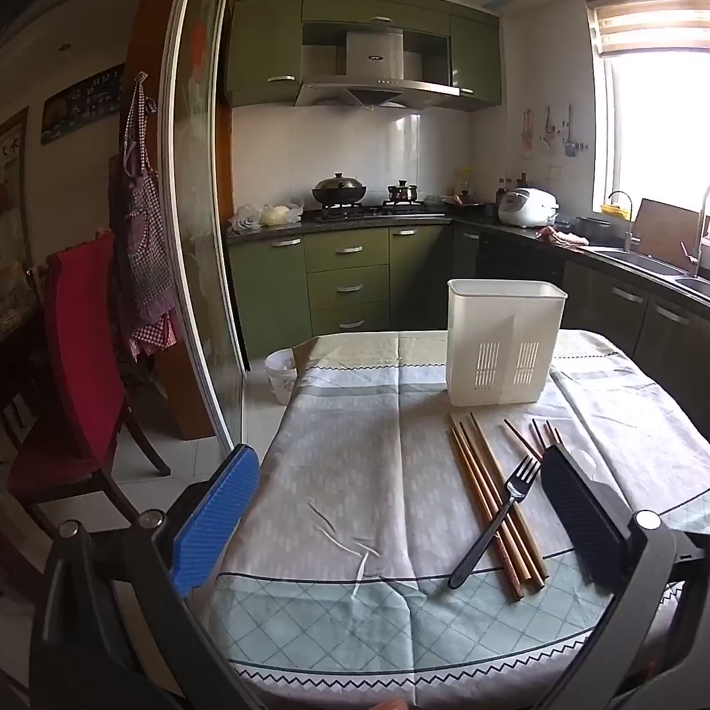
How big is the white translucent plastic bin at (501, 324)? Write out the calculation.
Physical size ~ 16.2 cm
Edge pixels: (504, 403), (507, 280)
Size in pixels = sqrt((507 - 504)**2 + (403 - 280)**2) = 123 px
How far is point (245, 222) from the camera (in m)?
1.648
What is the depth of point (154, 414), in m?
1.462
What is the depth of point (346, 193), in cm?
174.3
